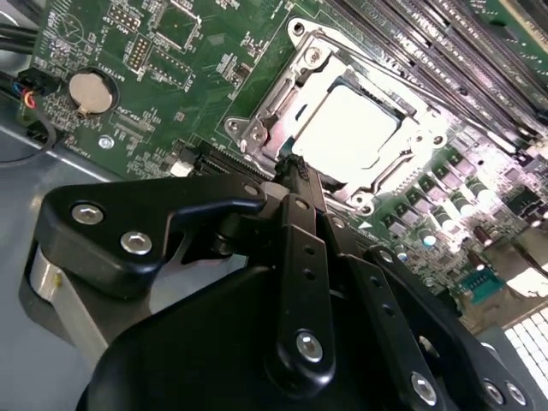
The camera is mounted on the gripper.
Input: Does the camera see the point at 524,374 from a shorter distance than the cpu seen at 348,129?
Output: Nope
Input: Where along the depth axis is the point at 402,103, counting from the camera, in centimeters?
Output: 17.0 centimeters
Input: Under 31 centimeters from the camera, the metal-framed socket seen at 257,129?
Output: Yep
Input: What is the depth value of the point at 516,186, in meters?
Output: 0.200 meters
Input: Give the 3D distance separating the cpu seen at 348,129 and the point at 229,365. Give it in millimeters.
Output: 135 millimeters
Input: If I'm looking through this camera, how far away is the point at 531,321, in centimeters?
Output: 20.8 centimeters
